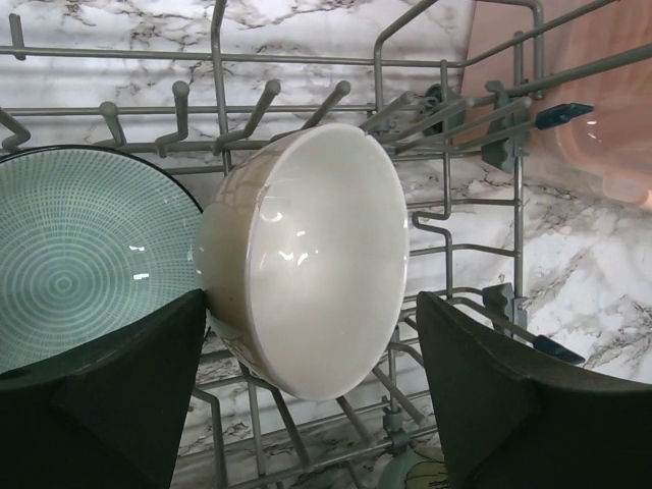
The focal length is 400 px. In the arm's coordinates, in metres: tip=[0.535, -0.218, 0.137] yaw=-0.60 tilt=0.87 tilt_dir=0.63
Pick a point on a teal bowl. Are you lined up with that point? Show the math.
Teal bowl: at (71, 266)
Where the gripper would land if it went straight down: (280, 283)
Offset right in the image ≈ -0.091 m
Offset up in the image ≈ 0.008 m
Image right, in the arm's axes = (cos(yaw), sin(yaw)) = (cos(-0.60), sin(-0.60)) = (0.825, -0.565)
Image up, in the arm's axes = (-sin(yaw), cos(yaw)) = (0.565, 0.825)
Move = offset right × image right + offset up × image up = -0.091 × (0.825, -0.565) + 0.008 × (0.565, 0.825) = (-0.071, 0.058) m
Target = tip + move = (0.535, -0.218) + (-0.071, 0.058) = (0.464, -0.160) m
Distance to move = √((-0.071)² + 0.058²) = 0.092 m
Lined up (within 0.02 m)? 0.092 ≥ 0.02, so no
